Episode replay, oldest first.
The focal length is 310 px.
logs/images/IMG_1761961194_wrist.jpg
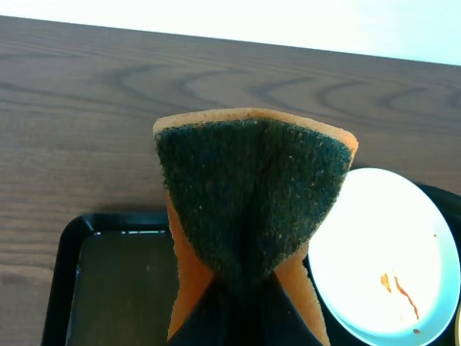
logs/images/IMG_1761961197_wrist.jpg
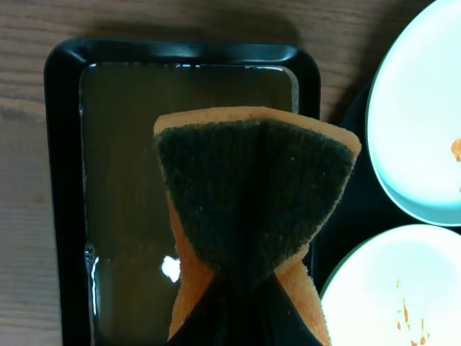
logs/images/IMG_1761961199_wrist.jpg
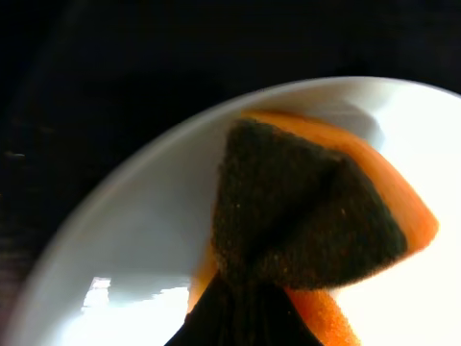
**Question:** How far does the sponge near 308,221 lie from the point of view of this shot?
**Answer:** The depth is 3.6 inches.

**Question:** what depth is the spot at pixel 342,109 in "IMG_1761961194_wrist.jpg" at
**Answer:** 17.9 inches.

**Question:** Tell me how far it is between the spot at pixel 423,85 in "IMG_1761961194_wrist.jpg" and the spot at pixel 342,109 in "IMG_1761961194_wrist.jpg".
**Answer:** My estimate is 7.1 inches.

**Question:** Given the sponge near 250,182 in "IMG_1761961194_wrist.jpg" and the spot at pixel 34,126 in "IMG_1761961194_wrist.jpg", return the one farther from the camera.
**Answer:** The spot at pixel 34,126 in "IMG_1761961194_wrist.jpg", it's more distant.

